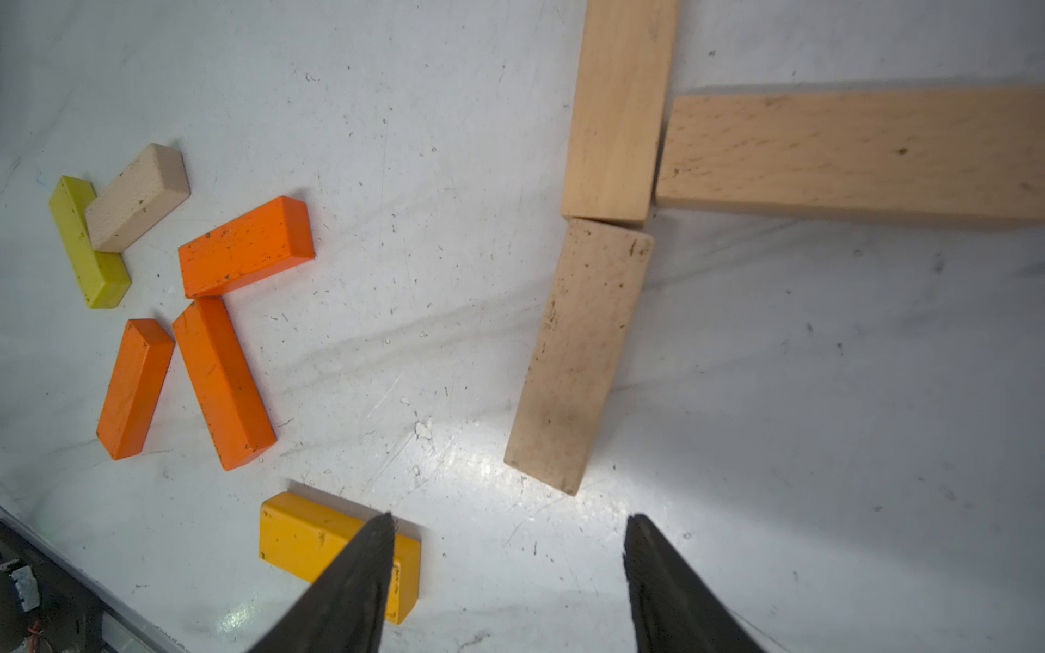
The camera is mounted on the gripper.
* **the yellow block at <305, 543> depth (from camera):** 178 mm
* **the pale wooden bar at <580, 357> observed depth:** 127 mm
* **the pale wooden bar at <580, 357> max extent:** 88 mm
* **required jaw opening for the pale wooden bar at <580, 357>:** 29 mm
